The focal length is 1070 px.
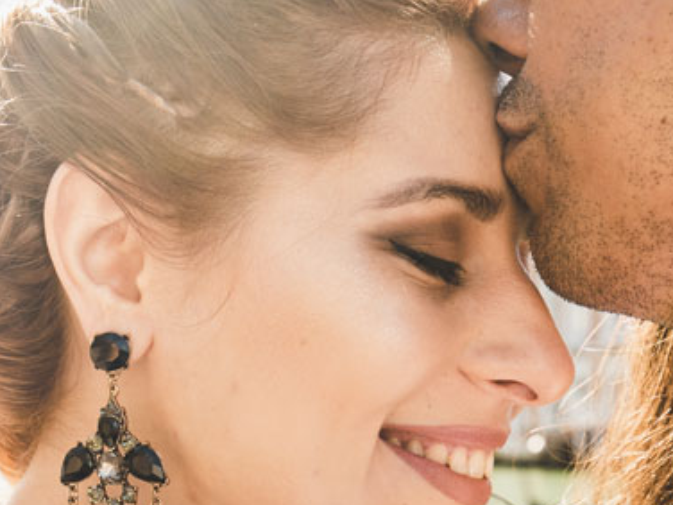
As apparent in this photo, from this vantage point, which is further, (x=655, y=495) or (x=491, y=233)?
(x=655, y=495)

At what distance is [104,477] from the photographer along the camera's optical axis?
1.99 metres

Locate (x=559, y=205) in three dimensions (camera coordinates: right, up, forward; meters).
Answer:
(0.44, 0.09, 2.12)

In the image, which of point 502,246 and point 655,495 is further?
point 655,495

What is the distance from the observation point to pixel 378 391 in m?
1.93

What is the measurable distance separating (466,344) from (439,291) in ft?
0.38

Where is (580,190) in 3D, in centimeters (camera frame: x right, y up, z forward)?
(47, 12, 208)

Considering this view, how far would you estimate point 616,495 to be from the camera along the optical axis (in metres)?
2.97

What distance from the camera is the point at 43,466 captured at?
2.13m

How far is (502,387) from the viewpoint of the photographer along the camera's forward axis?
208 cm

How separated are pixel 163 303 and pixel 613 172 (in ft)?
2.93

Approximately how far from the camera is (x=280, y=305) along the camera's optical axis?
6.35 ft

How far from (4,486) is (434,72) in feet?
4.68

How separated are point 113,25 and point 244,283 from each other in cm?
57

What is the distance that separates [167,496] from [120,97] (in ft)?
2.55

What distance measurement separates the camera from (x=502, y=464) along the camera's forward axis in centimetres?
451

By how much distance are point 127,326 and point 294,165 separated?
1.46ft

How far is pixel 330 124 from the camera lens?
2033 millimetres

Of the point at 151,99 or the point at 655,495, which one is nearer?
the point at 151,99

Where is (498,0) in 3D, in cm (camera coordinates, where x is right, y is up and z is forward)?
(34, 53, 230)

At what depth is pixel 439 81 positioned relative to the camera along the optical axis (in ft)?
6.98
